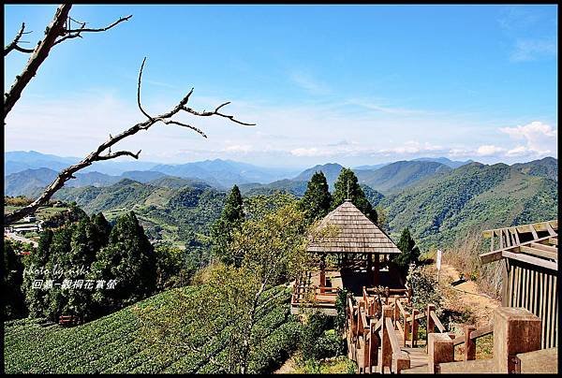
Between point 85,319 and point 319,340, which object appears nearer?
point 319,340

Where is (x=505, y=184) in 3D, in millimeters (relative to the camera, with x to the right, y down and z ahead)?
(40461, -760, 79750)

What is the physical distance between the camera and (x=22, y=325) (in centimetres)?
2188

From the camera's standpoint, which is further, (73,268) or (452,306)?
(73,268)

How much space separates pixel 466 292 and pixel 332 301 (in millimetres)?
4531

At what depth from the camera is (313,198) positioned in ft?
71.5

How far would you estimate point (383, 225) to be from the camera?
85.5ft

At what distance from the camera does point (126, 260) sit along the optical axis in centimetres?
2273

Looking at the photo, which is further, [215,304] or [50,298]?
[50,298]

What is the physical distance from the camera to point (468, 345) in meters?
3.18

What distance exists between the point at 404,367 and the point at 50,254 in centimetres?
2522

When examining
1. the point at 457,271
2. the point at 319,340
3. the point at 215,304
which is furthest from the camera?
the point at 457,271

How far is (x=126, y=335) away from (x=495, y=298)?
42.5 feet

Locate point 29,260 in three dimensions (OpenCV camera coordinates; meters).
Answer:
(-13.94, 3.97, 24.52)

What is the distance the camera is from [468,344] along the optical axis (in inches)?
125

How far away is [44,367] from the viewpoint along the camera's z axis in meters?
14.8

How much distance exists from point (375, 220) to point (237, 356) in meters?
13.7

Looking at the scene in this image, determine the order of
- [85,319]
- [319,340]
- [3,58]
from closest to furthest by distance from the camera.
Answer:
[3,58] < [319,340] < [85,319]

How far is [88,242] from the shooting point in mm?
23141

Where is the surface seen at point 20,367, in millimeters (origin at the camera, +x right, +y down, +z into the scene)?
(-8877, 6072, 15047)

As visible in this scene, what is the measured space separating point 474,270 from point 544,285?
41.0ft

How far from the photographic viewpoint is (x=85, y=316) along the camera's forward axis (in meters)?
21.5
